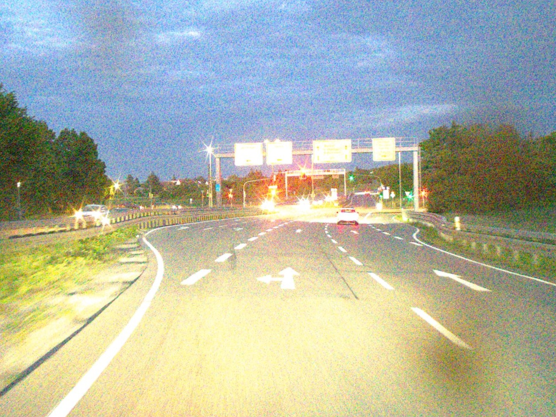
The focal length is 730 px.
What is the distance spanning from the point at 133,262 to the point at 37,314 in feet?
35.8

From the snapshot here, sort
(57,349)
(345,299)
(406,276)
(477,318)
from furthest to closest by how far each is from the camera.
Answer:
1. (406,276)
2. (345,299)
3. (477,318)
4. (57,349)

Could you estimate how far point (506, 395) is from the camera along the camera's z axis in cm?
604

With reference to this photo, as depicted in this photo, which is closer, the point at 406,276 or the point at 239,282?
the point at 239,282

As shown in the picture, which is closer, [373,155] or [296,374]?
[296,374]

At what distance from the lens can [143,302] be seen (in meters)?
11.4

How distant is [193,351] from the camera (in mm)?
7644

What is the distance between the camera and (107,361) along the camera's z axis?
279 inches

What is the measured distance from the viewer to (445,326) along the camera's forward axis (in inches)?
374

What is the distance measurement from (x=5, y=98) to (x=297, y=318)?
150 feet

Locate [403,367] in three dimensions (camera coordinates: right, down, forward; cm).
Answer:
(119, 144, 695)

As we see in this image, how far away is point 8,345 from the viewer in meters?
8.20

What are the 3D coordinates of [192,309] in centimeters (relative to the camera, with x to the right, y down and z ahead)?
(-126, 141, 1072)

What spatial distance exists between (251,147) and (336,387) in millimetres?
74048

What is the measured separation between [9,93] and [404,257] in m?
36.8

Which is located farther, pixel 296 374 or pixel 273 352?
pixel 273 352

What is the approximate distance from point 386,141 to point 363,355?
72.1 metres

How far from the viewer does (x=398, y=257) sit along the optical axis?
2275 centimetres

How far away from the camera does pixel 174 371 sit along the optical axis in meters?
6.67

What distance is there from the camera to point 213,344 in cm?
794

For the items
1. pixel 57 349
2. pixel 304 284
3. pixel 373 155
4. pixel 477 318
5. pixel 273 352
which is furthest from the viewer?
pixel 373 155

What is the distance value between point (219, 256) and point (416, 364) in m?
14.8

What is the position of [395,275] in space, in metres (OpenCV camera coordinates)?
(2.67, 1.43, 16.64)
